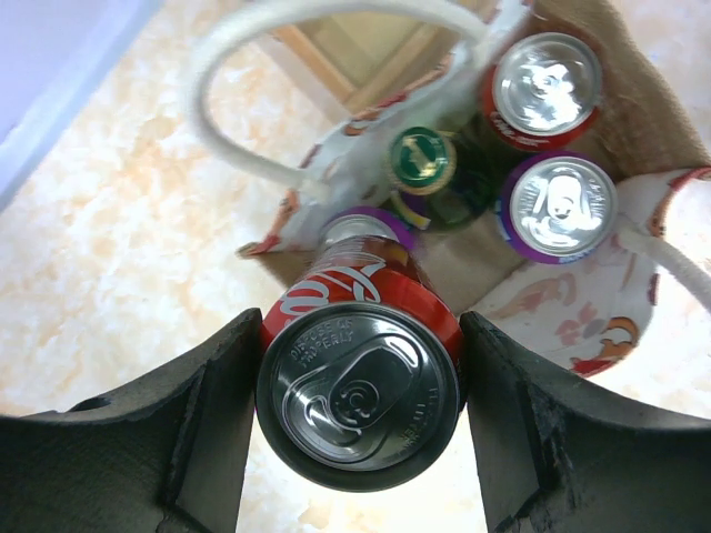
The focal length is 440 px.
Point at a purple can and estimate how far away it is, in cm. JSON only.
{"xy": [558, 204], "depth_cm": 23.4}
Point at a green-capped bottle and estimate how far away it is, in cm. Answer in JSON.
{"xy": [422, 159], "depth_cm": 17.7}
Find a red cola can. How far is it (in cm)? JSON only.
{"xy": [358, 393], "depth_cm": 11.3}
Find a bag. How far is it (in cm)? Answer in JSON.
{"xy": [578, 322], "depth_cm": 25.6}
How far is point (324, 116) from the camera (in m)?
0.38
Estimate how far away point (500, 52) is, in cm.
23.2
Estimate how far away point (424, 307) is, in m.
0.12
